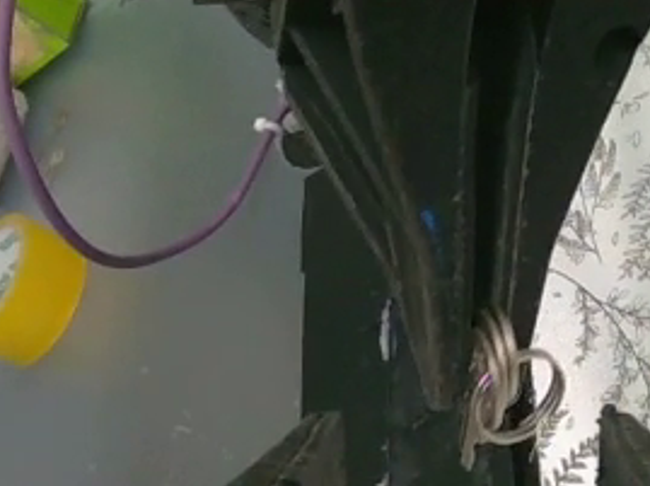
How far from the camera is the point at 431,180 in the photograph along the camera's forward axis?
153mm

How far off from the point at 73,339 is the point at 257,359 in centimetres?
19.5

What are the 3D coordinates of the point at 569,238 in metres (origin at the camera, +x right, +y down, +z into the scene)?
(0.104, -0.002, 0.397)

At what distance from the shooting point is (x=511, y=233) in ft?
0.532

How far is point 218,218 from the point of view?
58.0 cm

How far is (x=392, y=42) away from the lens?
0.445 ft

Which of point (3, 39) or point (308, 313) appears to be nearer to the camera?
point (3, 39)

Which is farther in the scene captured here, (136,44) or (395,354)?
(136,44)

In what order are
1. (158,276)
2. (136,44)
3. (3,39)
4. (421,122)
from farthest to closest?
(136,44) > (158,276) > (3,39) > (421,122)

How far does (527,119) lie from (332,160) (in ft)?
0.177

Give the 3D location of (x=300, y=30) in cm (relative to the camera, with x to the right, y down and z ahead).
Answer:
(-0.4, -3.8, 17.6)

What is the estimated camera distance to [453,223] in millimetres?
158

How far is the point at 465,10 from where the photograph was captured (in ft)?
0.435

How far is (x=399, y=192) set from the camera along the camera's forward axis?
6.13 inches

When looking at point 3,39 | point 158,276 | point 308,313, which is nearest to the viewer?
point 3,39

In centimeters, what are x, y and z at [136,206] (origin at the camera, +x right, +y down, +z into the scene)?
(-12.5, -2.4, 67.8)

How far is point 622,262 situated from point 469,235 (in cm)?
23.3

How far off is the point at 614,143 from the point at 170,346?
0.296 meters

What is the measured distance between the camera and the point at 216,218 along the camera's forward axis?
0.581 metres

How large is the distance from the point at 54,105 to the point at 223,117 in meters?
0.260

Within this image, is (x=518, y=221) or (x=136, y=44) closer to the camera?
(x=518, y=221)

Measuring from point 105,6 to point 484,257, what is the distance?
2.511 ft

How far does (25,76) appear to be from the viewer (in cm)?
89.3
